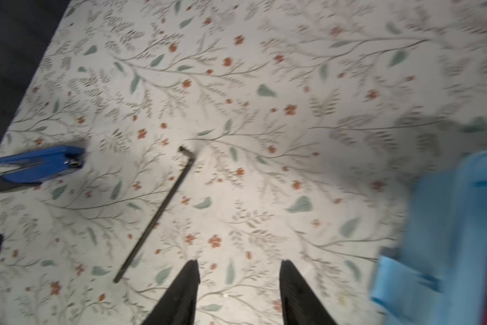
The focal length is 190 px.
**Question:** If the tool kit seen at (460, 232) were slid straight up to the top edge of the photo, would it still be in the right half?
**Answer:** Yes

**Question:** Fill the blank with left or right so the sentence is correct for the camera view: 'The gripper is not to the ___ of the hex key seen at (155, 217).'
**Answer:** Left

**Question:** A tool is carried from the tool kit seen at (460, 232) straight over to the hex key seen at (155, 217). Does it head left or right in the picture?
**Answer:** Left

